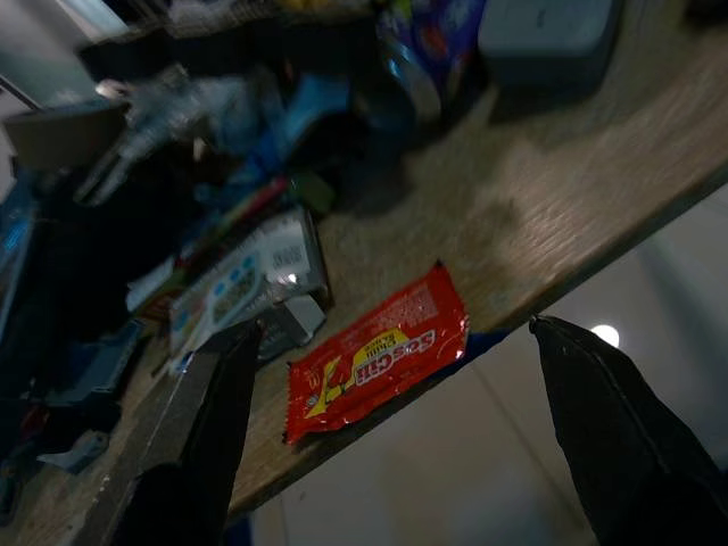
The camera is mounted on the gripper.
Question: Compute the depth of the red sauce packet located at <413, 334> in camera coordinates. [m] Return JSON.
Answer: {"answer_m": 0.164}

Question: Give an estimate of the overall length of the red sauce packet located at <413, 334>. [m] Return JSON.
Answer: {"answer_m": 0.077}

